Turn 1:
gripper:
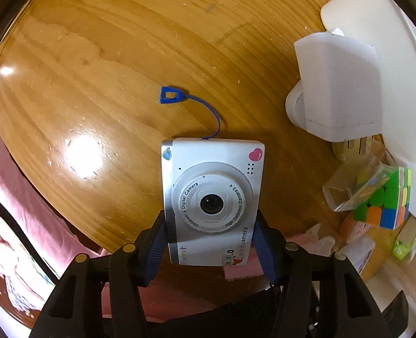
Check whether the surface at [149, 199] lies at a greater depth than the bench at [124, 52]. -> Yes
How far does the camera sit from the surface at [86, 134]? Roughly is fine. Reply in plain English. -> 0.09 m, roughly.
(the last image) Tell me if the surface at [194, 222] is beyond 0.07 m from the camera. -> Yes
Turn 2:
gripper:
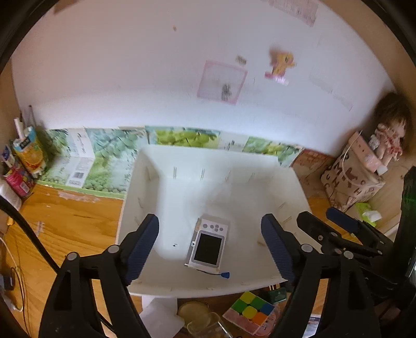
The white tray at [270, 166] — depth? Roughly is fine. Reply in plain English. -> Around 0.34 m.
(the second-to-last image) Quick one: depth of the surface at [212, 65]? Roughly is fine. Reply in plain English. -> 0.09 m or so.
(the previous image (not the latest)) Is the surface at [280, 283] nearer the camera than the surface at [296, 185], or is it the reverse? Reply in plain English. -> That would be the surface at [280, 283].
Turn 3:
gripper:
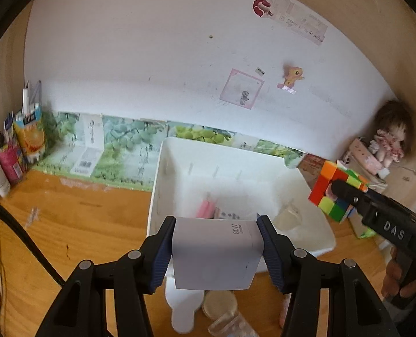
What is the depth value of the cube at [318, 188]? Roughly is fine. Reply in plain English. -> Close to 0.18 m.
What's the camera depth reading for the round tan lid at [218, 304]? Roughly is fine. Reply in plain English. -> 0.20 m or so.
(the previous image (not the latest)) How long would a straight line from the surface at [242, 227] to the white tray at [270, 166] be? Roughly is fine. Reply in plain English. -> approx 0.15 m
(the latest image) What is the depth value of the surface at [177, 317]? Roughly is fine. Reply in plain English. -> I'd estimate 0.17 m.
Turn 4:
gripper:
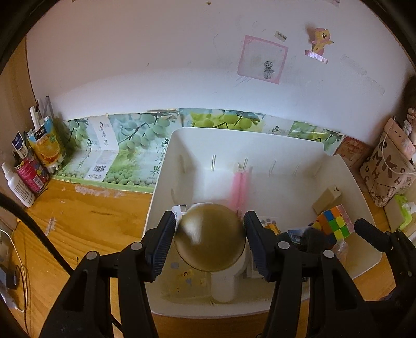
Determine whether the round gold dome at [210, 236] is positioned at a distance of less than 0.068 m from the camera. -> No
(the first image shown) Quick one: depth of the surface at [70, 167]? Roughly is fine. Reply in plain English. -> About 0.10 m.
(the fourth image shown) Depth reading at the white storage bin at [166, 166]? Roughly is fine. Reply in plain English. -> Its depth is about 0.20 m.
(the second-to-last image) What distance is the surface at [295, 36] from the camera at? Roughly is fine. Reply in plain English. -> It's about 0.24 m away.
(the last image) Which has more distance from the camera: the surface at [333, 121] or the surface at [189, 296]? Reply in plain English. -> My answer is the surface at [333, 121].
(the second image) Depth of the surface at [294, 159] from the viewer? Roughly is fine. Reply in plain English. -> I'd estimate 0.38 m.
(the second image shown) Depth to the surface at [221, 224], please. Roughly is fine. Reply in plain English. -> About 0.27 m.
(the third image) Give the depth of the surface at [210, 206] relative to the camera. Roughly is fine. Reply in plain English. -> 0.32 m.
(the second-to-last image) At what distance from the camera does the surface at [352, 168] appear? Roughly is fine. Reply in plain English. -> It's roughly 0.40 m from the lens.
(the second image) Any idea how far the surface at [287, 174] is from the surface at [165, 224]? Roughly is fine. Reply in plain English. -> Roughly 0.27 m.
